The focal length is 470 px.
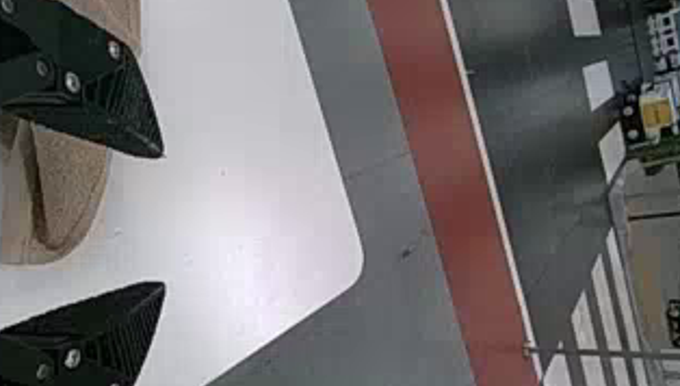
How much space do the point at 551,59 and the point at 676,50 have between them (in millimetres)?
9675

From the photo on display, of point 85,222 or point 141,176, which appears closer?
point 85,222

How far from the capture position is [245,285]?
414 mm

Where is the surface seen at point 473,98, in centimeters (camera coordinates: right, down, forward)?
(83.9, -59.2, 302.0)

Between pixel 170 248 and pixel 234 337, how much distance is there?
9.6 cm

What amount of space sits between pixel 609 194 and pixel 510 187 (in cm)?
340.3

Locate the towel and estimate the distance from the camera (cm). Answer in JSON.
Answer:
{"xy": [70, 191], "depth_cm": 28.8}

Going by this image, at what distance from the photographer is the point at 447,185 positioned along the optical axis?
2554mm

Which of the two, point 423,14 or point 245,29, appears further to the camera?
point 423,14

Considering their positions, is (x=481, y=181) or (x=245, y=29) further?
(x=481, y=181)

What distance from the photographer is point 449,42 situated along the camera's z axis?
288.4 centimetres

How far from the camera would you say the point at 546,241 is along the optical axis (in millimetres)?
3746

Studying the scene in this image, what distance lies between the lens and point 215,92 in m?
0.428

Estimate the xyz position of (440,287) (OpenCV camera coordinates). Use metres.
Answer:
(0.496, 0.468, 2.316)

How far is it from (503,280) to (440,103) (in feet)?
3.892

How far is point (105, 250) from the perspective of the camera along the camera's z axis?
12.87 inches

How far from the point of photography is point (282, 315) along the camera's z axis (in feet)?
1.443

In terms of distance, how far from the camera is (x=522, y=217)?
133.55 inches
